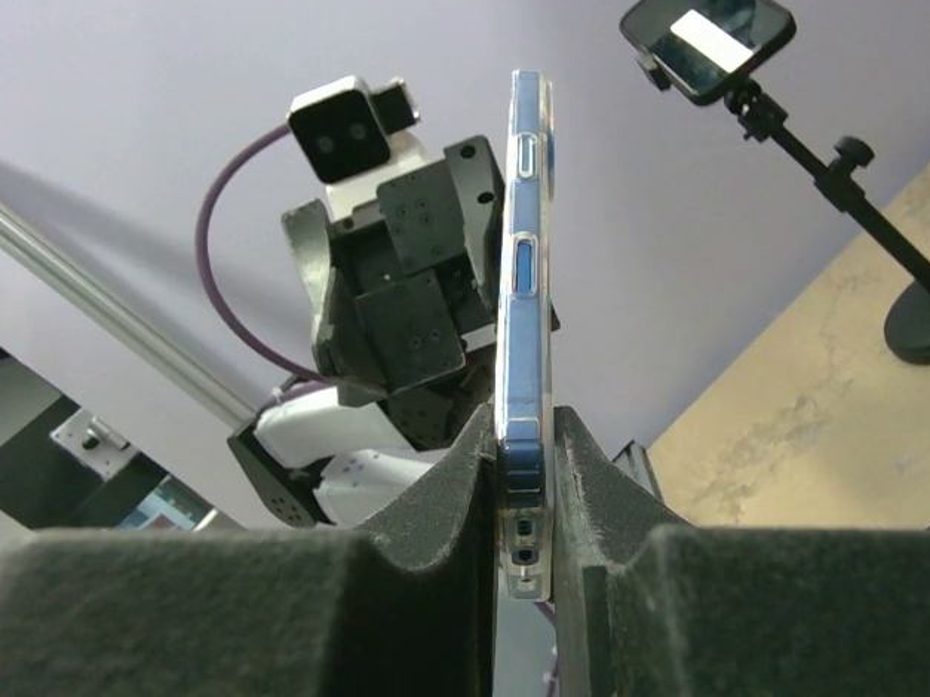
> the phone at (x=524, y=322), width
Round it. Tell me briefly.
0.01 m
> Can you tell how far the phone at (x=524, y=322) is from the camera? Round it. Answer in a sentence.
The phone at (x=524, y=322) sits about 0.13 m away.
